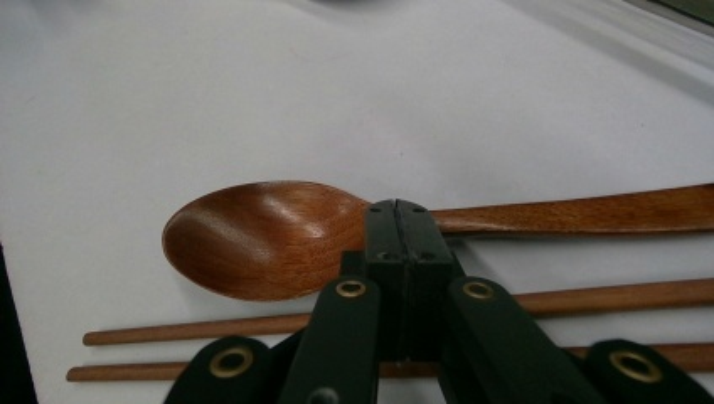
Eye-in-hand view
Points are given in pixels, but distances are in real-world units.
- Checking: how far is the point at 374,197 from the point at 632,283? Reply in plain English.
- 81 mm
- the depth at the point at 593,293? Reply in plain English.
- I'd estimate 100 mm.
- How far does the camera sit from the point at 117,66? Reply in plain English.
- 196 mm from the camera.
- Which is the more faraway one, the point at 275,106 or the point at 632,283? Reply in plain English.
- The more distant is the point at 275,106.
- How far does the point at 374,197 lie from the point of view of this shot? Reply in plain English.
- About 130 mm.
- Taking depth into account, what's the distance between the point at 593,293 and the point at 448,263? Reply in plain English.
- Approximately 57 mm.
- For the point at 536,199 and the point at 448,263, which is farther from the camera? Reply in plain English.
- The point at 536,199 is further.
